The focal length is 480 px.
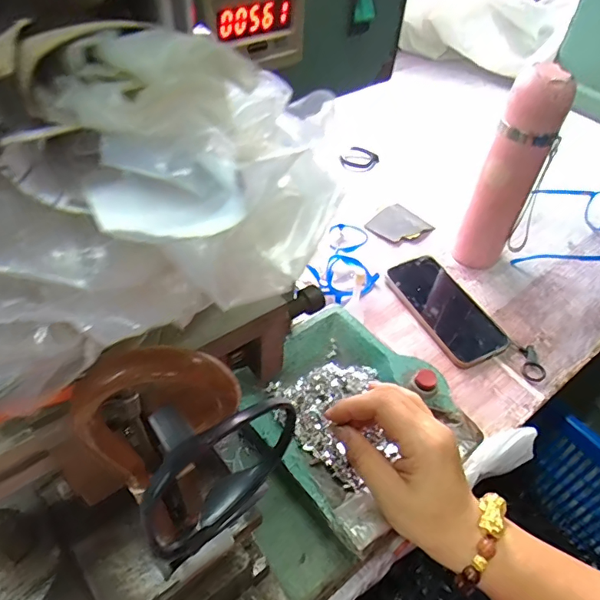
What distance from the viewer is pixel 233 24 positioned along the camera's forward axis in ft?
0.609

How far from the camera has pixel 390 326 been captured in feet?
1.849

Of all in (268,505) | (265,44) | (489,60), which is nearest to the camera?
(265,44)

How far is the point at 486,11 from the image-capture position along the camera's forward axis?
95.8 cm

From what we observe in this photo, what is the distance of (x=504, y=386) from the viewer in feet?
1.673

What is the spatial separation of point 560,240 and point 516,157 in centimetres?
23.2

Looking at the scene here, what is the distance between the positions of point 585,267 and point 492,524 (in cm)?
46.0

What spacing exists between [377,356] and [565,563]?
8.34 inches

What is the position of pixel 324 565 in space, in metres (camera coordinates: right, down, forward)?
(0.018, 0.197, 0.346)

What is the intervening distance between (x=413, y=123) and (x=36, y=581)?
1.244 metres

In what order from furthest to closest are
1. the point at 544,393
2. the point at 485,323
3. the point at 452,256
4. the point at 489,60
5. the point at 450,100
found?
the point at 450,100, the point at 489,60, the point at 452,256, the point at 485,323, the point at 544,393

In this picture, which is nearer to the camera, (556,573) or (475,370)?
(556,573)

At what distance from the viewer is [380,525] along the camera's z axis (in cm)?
33.2

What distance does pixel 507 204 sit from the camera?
0.570 meters

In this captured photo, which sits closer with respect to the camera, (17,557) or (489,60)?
(17,557)

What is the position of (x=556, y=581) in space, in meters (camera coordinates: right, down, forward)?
(0.166, 0.182, 0.297)

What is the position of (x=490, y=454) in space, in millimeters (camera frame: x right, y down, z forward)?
(182, 148, 445)

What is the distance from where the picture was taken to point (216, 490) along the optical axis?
0.158m

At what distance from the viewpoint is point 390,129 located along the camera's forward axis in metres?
1.252

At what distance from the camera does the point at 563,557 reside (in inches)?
12.71

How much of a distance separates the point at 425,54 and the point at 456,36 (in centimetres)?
8.8

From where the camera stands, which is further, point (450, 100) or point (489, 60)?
point (450, 100)

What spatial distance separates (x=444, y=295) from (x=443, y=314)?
1.02 inches
